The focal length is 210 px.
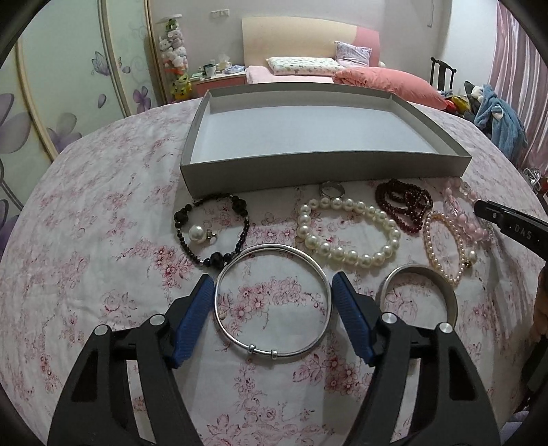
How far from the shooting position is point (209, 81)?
1515 millimetres

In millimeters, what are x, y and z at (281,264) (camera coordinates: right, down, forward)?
(5, 26, 133)

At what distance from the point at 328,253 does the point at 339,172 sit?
0.243ft

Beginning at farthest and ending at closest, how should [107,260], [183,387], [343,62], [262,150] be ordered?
[343,62] → [262,150] → [107,260] → [183,387]

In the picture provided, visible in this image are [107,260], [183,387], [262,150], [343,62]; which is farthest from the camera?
[343,62]

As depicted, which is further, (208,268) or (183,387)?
(208,268)

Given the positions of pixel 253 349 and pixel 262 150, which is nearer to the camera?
pixel 253 349

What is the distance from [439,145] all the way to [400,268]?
23.9 centimetres

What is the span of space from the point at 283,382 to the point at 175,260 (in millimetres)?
104

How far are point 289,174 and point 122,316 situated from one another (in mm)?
163

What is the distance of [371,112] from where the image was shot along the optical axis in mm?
292

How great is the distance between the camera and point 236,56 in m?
1.598

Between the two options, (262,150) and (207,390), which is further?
(262,150)

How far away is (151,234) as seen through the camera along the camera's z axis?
147 millimetres

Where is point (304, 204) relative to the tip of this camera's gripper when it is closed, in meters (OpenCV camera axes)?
(0.023, -0.048, 0.026)

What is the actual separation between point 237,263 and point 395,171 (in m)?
0.164

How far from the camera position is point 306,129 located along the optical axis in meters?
0.241

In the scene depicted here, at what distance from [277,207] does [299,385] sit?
12.4 cm

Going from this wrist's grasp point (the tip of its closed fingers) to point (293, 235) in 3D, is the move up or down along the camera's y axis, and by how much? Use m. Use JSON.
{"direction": "up", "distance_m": 0.026}

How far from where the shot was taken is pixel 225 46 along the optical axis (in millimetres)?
1495

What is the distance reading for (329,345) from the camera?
0.100 metres

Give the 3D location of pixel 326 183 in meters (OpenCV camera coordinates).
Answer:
(0.045, -0.034, 0.173)

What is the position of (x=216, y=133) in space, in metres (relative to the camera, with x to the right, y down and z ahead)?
(-0.069, -0.110, 0.237)

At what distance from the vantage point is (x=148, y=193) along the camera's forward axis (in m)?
0.176

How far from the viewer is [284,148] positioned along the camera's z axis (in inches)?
8.29

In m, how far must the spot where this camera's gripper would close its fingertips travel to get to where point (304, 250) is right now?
0.028

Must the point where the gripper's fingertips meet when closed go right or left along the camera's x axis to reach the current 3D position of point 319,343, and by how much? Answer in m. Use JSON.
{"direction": "right", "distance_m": 0.025}
